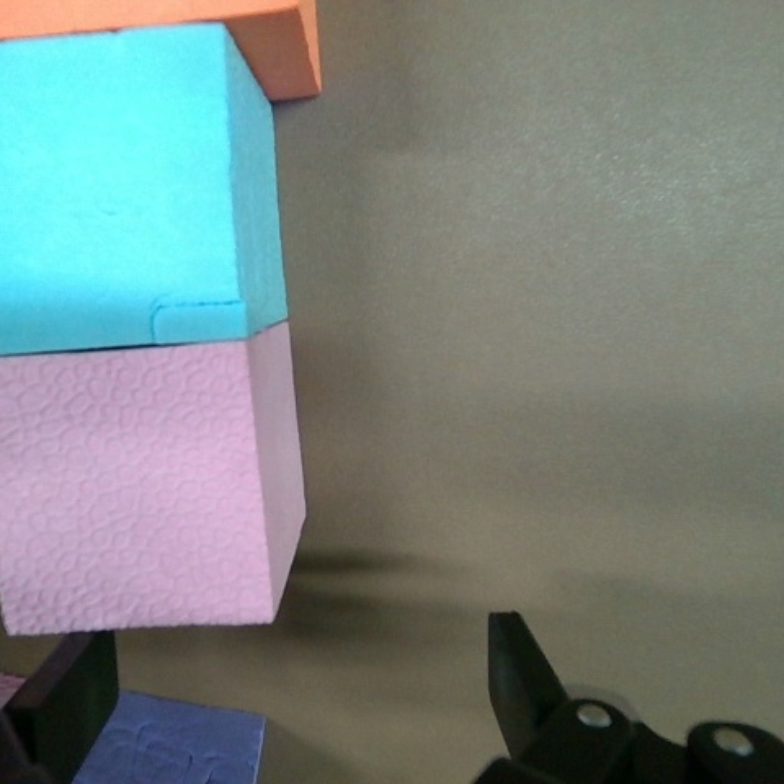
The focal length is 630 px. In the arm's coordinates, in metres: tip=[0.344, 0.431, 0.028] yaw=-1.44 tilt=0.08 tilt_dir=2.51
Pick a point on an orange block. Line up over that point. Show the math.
Orange block: pixel (273, 31)
Going straight down, the gripper lands at: (315, 567)
Offset right in the image ≈ -0.002 m
Offset up in the image ≈ 0.137 m
Image right, in the arm's axes = (cos(yaw), sin(yaw)) = (cos(-1.44), sin(-1.44)) = (0.130, -0.991)
Image up, in the arm's axes = (-sin(yaw), cos(yaw)) = (0.991, 0.130)
Move = offset right × image right + offset up × image up = -0.002 × (0.130, -0.991) + 0.137 × (0.991, 0.130) = (0.136, 0.020) m
Target = tip + move = (0.344, 0.431) + (0.136, 0.020) = (0.480, 0.451) m
Length of the move = √(0.136² + 0.020²) = 0.137 m
Lined up already (within 0.02 m)? 0.137 ≥ 0.02, so no
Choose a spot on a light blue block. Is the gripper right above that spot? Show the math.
Light blue block: pixel (103, 162)
Going straight down, the gripper lands at: (315, 567)
Offset right in the image ≈ -0.032 m
Offset up in the image ≈ 0.109 m
Image right, in the arm's axes = (cos(yaw), sin(yaw)) = (cos(-1.44), sin(-1.44)) = (0.130, -0.991)
Image up, in the arm's axes = (-sin(yaw), cos(yaw)) = (0.991, 0.130)
Move = offset right × image right + offset up × image up = -0.032 × (0.130, -0.991) + 0.109 × (0.991, 0.130) = (0.104, 0.046) m
Target = tip + move = (0.344, 0.431) + (0.104, 0.046) = (0.448, 0.477) m
Length of the move = √(0.104² + 0.046²) = 0.114 m
Lined up (within 0.02 m)? 0.114 ≥ 0.02, so no
